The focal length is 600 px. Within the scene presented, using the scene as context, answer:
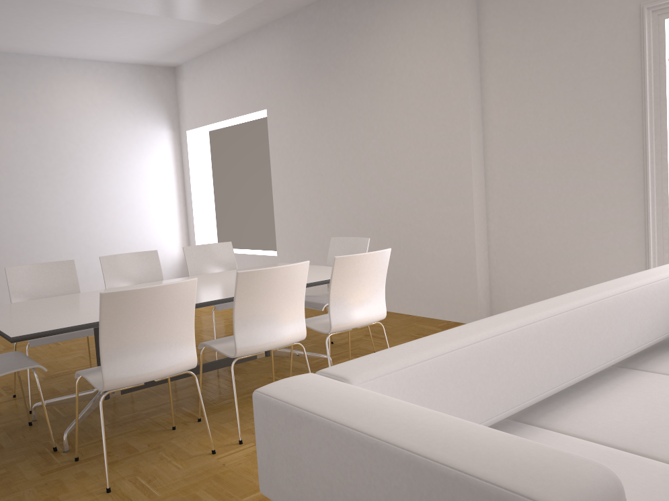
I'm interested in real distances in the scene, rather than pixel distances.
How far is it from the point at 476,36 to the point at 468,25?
5.1 inches

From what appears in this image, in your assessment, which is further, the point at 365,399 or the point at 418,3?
the point at 418,3

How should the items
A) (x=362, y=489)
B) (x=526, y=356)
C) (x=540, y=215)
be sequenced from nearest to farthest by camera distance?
1. (x=362, y=489)
2. (x=526, y=356)
3. (x=540, y=215)

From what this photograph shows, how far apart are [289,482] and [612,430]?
1.07 meters

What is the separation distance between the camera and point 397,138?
6037 millimetres

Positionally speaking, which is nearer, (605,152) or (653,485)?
(653,485)

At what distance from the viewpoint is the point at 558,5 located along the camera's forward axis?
477 cm

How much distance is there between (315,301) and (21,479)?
229 cm

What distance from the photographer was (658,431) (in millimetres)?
1787

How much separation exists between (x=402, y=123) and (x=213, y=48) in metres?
3.94

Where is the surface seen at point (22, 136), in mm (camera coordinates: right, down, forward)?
(-4316, -1577, 8216)

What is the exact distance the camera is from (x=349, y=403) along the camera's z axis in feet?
4.13

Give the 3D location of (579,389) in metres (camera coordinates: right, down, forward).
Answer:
(0.89, 0.51, 2.18)

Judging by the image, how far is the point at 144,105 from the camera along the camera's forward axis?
9307mm

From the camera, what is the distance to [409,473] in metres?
1.02

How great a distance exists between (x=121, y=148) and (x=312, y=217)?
3.71m

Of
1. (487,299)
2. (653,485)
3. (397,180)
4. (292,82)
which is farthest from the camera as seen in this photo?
(292,82)

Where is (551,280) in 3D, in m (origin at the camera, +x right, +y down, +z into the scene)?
(1.85, 0.26, 5.10)

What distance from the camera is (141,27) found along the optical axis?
24.1 ft

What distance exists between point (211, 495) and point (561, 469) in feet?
6.86

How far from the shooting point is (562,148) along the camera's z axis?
4.88 meters

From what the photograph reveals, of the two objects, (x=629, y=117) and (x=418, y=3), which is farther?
(x=418, y=3)

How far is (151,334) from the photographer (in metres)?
2.85
